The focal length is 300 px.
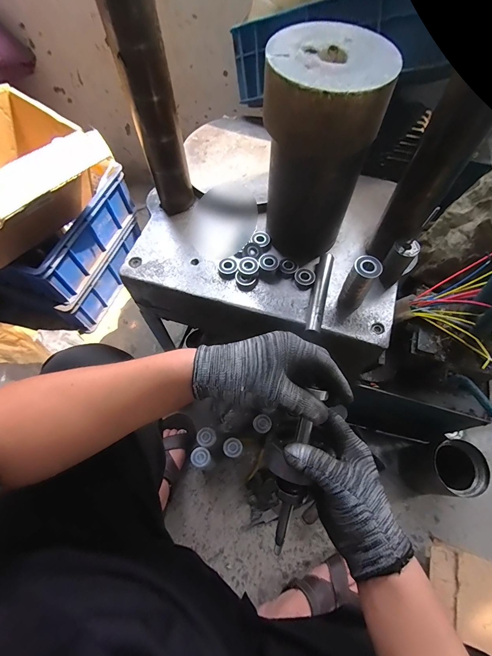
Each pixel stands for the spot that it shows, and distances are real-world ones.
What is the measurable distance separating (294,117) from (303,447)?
0.356 m

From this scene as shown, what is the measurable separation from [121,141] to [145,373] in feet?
3.883

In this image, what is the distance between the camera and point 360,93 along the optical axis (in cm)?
31.5

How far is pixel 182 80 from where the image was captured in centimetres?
96.0

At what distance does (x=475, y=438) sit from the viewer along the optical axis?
0.793 meters

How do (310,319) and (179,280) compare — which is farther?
(179,280)

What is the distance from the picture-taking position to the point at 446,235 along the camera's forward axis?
23.89 inches

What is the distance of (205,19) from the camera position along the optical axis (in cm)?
84.5

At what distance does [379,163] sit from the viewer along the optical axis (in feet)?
2.331

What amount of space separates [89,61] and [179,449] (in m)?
1.232

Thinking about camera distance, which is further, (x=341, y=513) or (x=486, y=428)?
(x=486, y=428)

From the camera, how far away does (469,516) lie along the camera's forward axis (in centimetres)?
71.9

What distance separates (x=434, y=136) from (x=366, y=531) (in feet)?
1.435

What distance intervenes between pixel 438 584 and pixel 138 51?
104.2 cm

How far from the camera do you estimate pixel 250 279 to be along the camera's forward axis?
503 mm

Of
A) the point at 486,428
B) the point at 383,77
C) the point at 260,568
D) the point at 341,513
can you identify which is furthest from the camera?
the point at 486,428

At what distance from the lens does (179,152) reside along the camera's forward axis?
504 mm

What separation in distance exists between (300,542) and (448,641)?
0.550 metres

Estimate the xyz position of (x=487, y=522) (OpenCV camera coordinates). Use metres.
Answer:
(0.616, 0.499, 0.715)

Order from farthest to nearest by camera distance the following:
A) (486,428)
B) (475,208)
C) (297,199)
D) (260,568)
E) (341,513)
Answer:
(486,428), (260,568), (475,208), (297,199), (341,513)

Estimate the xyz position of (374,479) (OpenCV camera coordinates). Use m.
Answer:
(0.125, 0.149, 0.280)

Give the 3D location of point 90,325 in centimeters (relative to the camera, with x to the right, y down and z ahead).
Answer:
(-47.2, -0.3, 95.1)
